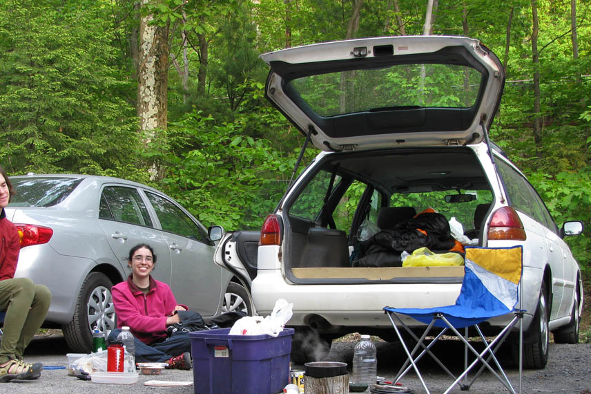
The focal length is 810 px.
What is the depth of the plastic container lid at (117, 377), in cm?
568.0
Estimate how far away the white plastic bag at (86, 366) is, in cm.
587.1
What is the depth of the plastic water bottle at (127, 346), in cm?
598.4
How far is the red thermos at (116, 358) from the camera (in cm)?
572.7
